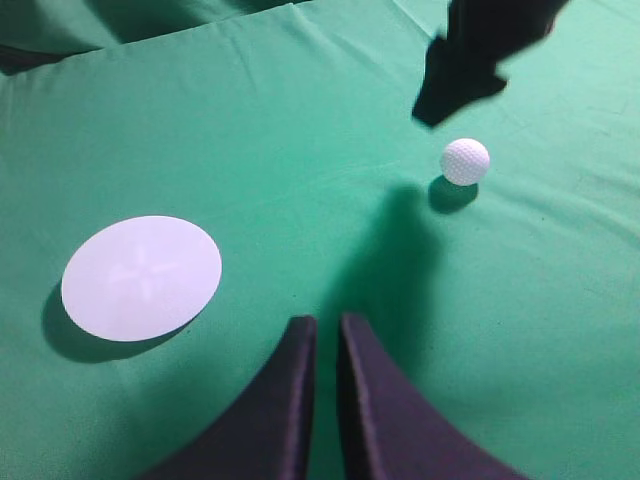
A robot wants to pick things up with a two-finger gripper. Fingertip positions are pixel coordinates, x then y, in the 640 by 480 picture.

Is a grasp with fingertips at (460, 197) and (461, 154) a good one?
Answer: Yes

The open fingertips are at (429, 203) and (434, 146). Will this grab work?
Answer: No

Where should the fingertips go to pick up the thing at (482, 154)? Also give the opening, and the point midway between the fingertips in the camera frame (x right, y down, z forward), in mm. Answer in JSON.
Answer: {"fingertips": [[422, 165], [500, 168]], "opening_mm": 66, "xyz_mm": [124, -49, 434]}

